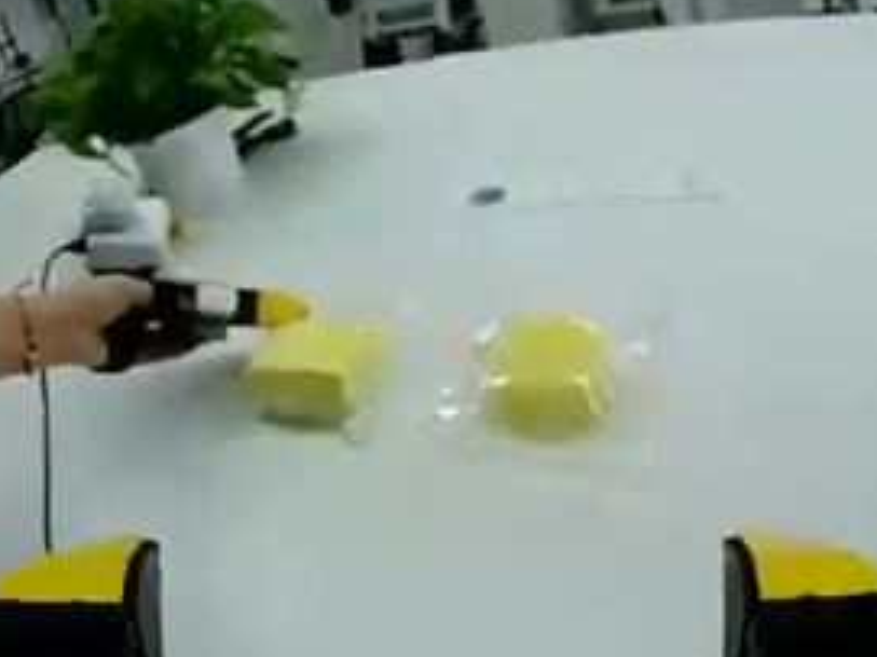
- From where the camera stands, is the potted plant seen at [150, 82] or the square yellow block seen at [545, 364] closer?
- The square yellow block.
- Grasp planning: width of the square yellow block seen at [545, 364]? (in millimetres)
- Roughly 80 millimetres.
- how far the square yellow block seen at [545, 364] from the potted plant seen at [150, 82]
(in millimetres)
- Roughly 611 millimetres.
